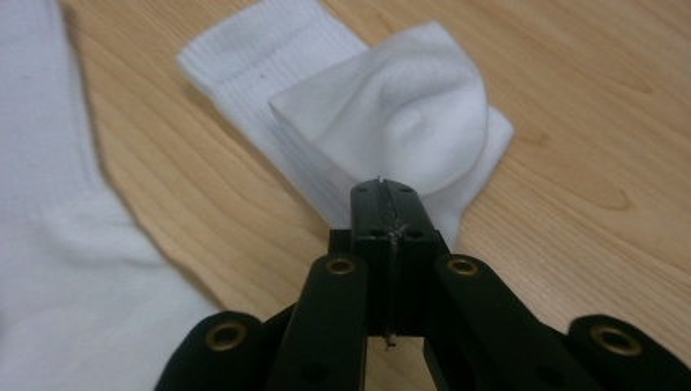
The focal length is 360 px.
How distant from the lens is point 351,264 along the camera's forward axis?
0.238 feet

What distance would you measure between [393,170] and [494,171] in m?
0.066

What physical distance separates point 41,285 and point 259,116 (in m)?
0.092

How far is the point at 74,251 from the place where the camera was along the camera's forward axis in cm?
11.8

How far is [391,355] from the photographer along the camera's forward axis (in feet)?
0.377

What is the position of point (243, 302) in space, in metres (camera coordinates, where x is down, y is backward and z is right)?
(0.037, -0.121, -0.035)

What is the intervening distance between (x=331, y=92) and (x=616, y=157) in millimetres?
134

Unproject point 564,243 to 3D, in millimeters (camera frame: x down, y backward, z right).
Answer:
(19, -140, 87)

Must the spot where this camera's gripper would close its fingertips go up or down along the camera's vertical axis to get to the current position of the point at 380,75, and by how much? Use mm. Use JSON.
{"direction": "up", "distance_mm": 41}

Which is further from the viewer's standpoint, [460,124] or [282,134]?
[282,134]

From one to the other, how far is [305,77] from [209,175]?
0.186 ft

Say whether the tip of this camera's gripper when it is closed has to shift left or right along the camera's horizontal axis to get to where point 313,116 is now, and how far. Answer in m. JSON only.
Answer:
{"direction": "left", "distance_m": 0.018}

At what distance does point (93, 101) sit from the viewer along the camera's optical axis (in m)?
0.142

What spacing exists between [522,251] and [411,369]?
0.062 m

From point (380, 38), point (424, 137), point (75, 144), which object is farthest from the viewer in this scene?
point (380, 38)

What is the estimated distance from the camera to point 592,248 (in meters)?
0.140

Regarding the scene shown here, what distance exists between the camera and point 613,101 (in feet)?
0.546

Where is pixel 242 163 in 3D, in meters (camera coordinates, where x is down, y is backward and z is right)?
(-0.012, -0.139, -0.040)

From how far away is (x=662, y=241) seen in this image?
144 millimetres

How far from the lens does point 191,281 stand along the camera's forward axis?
122 millimetres

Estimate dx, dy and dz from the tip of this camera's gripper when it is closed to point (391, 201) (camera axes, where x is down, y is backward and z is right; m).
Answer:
(-0.005, 0.022, 0.003)

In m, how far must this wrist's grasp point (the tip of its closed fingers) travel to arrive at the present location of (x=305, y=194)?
0.032

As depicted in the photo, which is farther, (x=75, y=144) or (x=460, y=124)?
(x=75, y=144)

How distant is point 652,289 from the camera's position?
0.136 m

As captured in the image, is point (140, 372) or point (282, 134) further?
point (282, 134)

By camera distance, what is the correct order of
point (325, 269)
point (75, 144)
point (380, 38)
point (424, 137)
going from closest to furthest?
point (325, 269), point (424, 137), point (75, 144), point (380, 38)

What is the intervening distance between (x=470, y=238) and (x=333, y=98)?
0.075m
